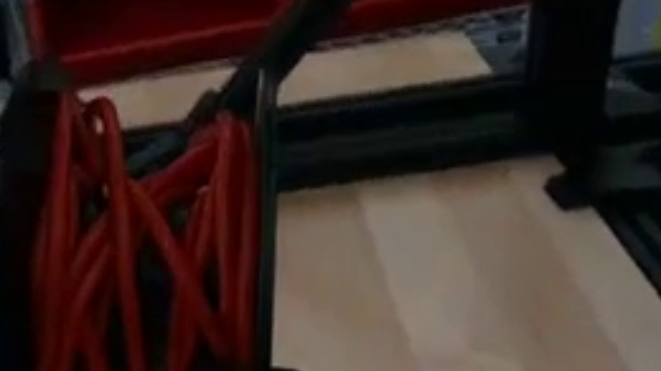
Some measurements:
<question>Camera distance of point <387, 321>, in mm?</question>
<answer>401 millimetres.</answer>
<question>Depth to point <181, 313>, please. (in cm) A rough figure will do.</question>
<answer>11 centimetres.</answer>
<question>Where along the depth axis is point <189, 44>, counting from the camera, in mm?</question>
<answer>1825 millimetres.</answer>
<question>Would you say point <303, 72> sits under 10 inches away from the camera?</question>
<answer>No.</answer>
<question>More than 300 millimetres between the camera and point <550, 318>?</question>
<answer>Yes.</answer>
